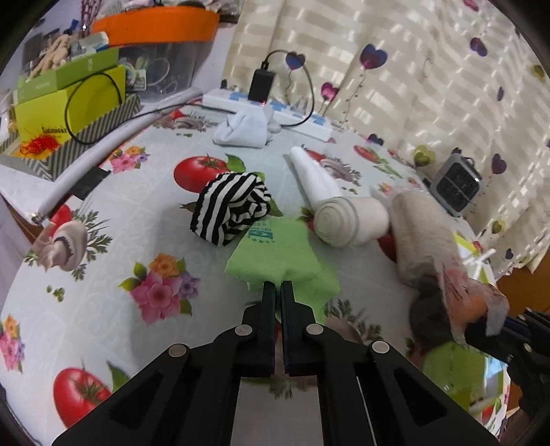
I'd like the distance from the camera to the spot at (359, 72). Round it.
about 33 cm
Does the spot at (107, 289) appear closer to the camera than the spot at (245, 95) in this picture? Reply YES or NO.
YES
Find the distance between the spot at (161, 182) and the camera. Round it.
about 19 cm
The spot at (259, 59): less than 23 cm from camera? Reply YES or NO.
NO
